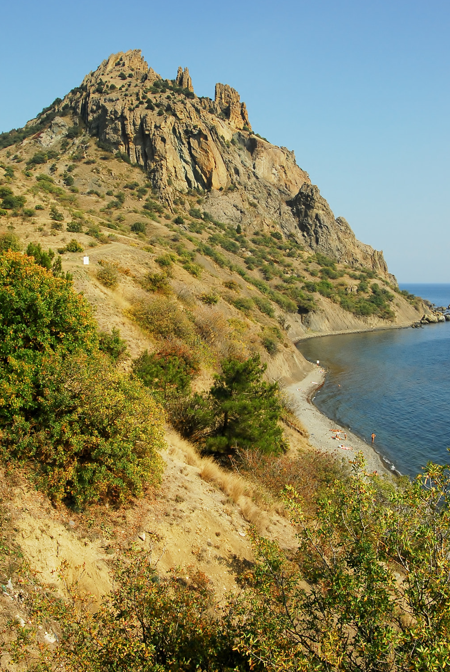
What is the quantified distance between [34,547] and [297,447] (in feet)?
63.8

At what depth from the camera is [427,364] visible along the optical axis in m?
56.7

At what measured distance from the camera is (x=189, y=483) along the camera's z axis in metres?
14.3

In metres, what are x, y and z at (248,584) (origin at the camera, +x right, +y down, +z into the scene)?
(0.57, 6.13, 11.02)

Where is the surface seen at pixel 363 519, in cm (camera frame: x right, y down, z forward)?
(187, 248, 614)

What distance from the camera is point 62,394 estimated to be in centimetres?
1060

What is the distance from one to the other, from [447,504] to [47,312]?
10.3 metres

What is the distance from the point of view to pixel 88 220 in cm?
4300

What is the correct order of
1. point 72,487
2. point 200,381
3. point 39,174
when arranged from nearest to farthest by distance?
1. point 72,487
2. point 200,381
3. point 39,174

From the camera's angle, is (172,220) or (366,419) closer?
(366,419)

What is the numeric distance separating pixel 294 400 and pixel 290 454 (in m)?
15.9

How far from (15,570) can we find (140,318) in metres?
17.0

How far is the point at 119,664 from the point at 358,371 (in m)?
50.1

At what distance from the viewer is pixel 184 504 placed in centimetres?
1294

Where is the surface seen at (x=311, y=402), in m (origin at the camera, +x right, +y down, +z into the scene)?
(7.80, 5.98, 40.67)

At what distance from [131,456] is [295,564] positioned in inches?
192

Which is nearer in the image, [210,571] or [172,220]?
[210,571]

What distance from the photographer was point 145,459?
11344mm

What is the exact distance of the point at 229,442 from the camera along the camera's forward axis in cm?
1840

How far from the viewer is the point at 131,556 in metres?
7.01

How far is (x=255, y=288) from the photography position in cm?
6495

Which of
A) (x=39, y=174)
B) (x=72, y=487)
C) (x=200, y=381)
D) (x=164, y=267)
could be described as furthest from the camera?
(x=39, y=174)

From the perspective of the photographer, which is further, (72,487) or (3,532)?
(72,487)
